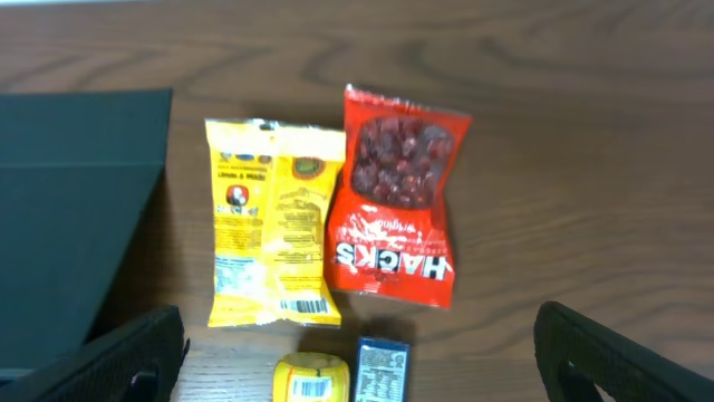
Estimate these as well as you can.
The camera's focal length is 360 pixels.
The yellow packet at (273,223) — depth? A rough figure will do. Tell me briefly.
28 cm.

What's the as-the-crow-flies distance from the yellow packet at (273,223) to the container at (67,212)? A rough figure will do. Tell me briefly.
About 19 cm apart.

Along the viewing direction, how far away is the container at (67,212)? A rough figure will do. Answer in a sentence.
The container at (67,212) sits about 31 cm away.

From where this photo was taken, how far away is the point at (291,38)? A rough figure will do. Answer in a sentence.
I'd say 36 cm.

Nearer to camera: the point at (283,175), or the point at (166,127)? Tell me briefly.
The point at (283,175), it seems.

